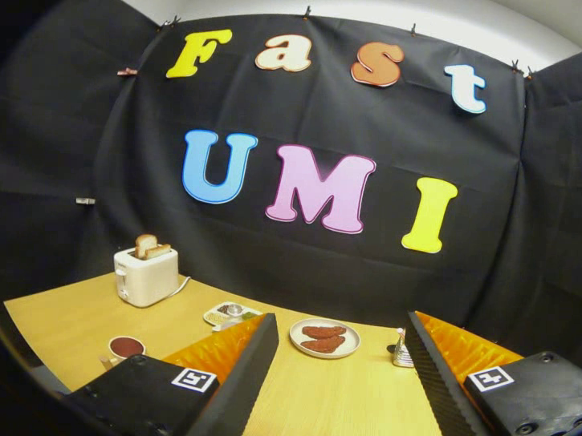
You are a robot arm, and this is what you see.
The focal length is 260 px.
sensor-to-white plate near (324, 338) distance	66.3 cm
the white toaster near (146, 275) depth value	65.8 cm
the point at (466, 310) range from camera	81.2 cm
dist the white toaster near (146, 275) to the point at (521, 295)	124.9 cm
extra depth of the point at (495, 135) over the point at (225, 341)	62.1 cm
the patterned coaster near (229, 313) distance from lens	72.0 cm
Euclidean the patterned coaster near (229, 313)–the white plate near (324, 338)	28.4 cm
the point at (356, 377) distance to camera	50.4 cm
